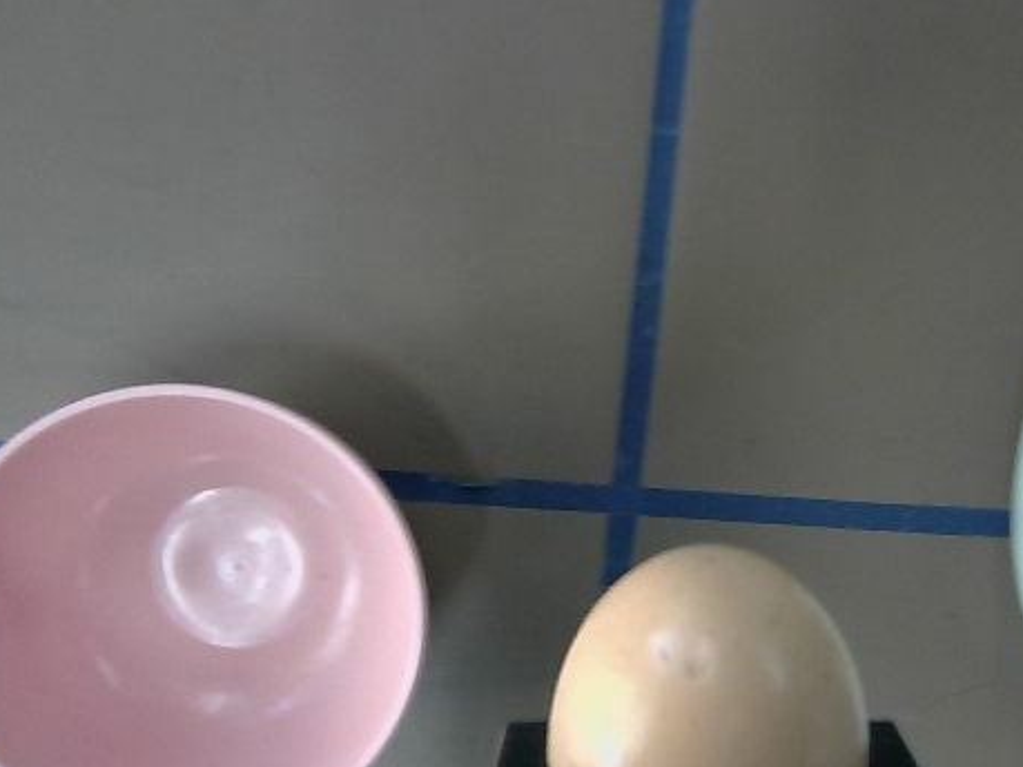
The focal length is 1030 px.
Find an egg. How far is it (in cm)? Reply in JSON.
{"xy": [709, 734], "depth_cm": 12.2}
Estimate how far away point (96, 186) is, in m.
0.317
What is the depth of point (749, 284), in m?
0.338
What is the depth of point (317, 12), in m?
0.314
